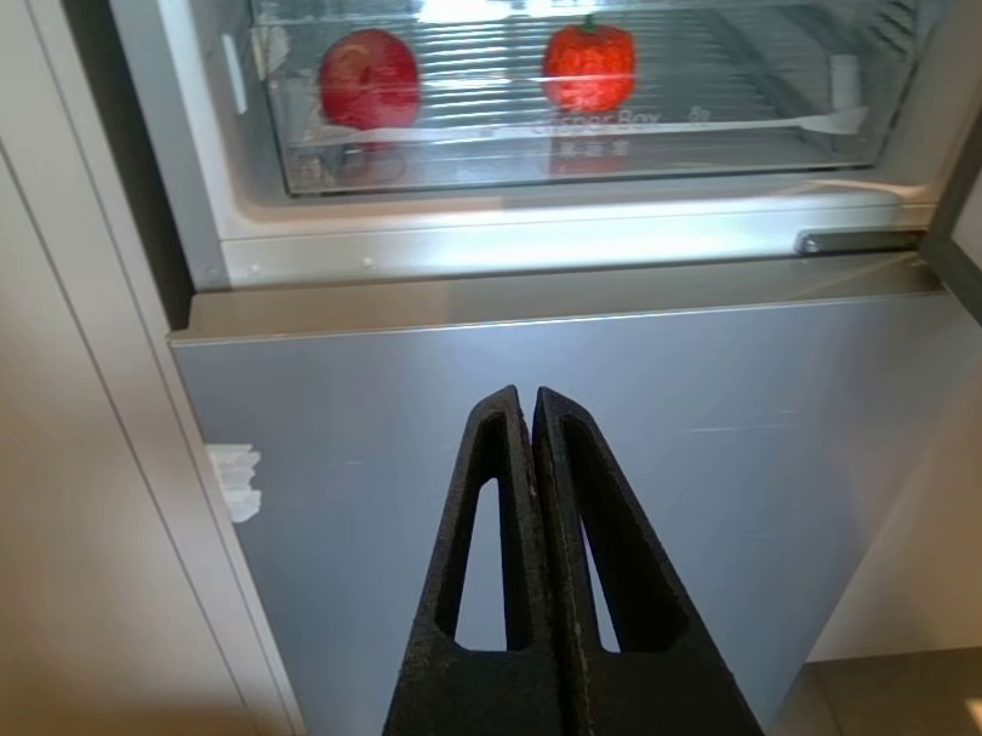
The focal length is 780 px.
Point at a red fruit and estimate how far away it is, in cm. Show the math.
Pixel: (370, 83)
Endpoints: (319, 81), (418, 77)
Size in the image = √((418 − 319)² + (81 − 77)²) = 99 px
True size ≈ 7.1 cm
Depth = focal length × true size / size in the image = 780 × 7.1 / 99 = 55.9 cm
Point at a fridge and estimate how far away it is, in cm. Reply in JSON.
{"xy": [850, 183], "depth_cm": 56.4}
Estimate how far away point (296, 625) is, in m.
0.764
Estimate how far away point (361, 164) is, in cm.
57.2
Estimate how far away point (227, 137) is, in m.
0.512
